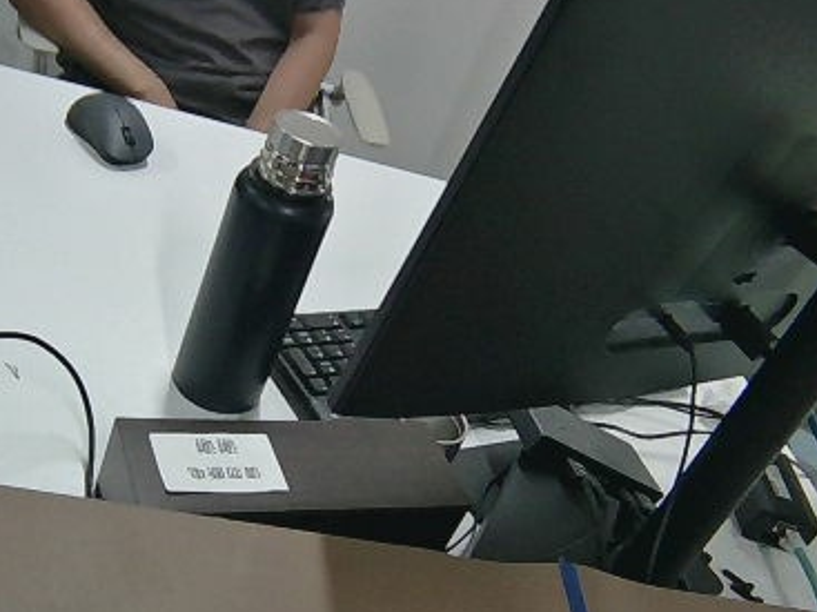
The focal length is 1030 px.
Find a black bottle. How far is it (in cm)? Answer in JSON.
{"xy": [281, 203], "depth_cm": 66.4}
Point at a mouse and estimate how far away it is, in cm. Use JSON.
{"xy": [107, 121], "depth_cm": 100.9}
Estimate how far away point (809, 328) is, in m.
0.610
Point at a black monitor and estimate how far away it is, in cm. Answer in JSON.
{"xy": [735, 74], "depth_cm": 50.8}
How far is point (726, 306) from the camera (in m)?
0.681
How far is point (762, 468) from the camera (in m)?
0.662
